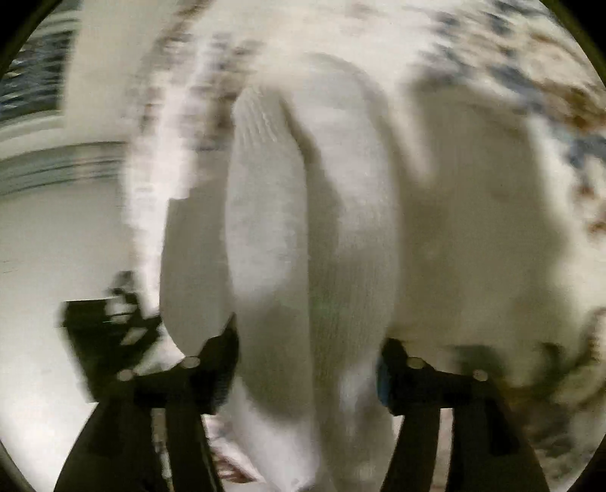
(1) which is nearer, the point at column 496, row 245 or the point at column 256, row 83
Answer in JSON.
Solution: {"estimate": "point at column 496, row 245"}
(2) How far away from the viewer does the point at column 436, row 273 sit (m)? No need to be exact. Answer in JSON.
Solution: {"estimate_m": 0.11}
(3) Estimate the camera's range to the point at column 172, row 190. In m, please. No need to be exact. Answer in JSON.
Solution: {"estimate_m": 0.28}
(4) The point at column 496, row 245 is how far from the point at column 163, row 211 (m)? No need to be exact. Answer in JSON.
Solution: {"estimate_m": 0.39}
